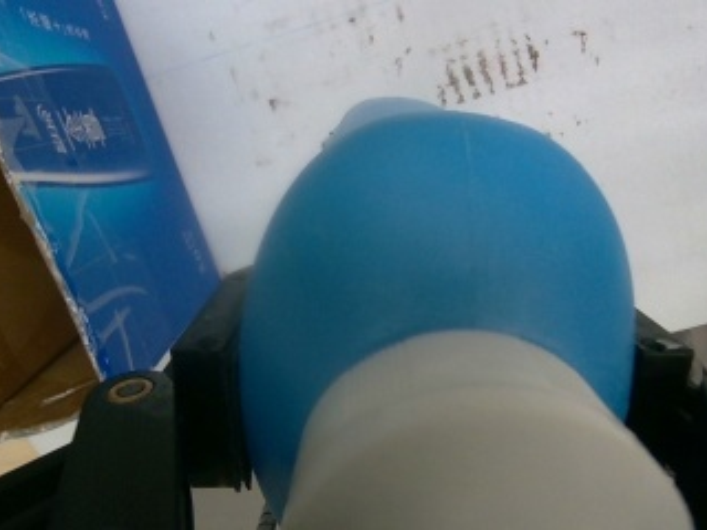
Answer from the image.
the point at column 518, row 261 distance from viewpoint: 2.8 inches
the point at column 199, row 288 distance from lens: 12.9 inches
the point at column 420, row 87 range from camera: 13.0 inches
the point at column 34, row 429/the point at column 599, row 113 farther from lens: The point at column 599, row 113
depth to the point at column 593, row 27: 12.6 inches
